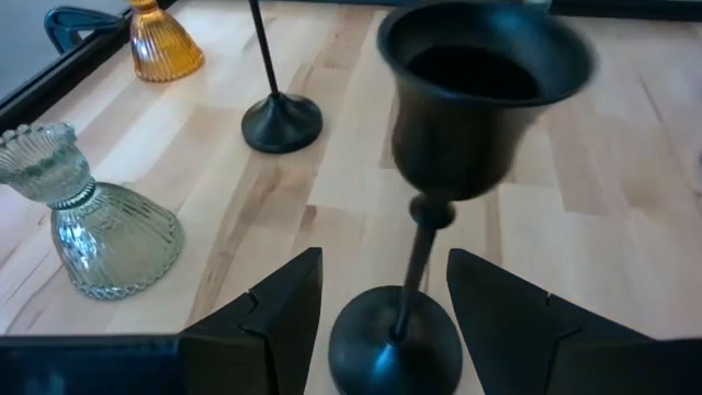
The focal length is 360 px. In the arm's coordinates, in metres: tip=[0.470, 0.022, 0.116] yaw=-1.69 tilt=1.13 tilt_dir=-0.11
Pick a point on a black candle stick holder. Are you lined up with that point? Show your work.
Black candle stick holder: at (486, 59)
Going straight down, the gripper lands at: (387, 262)
Error right in the picture ≈ 0.017 m
Error up in the picture ≈ 0.004 m
Picture right, in the arm's axes = (cos(yaw), sin(yaw)) = (cos(-1.69), sin(-1.69)) = (-0.119, -0.993)
Picture up, in the arm's axes = (-sin(yaw), cos(yaw)) = (0.993, -0.119)
Move = error right × picture right + error up × picture up = 0.017 × (-0.119, -0.993) + 0.004 × (0.993, -0.119) = (0.002, -0.017) m
Goal = tip + move = (0.470, 0.022) + (0.002, -0.017) = (0.472, 0.005) m
Length of the move = √(0.002² + (-0.017)²) = 0.017 m
Lined up (within 0.02 m)? 0.017 < 0.02, so yes
